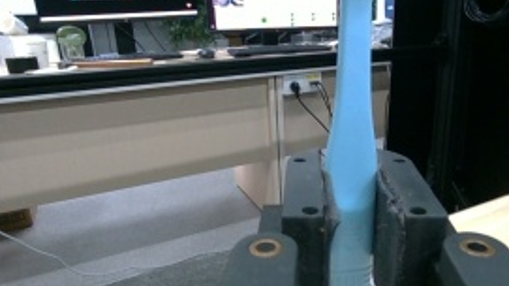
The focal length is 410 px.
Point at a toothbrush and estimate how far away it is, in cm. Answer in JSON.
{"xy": [354, 117], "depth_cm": 9.0}
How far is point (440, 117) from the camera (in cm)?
146.2
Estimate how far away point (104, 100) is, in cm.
131.3
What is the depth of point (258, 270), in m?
0.066
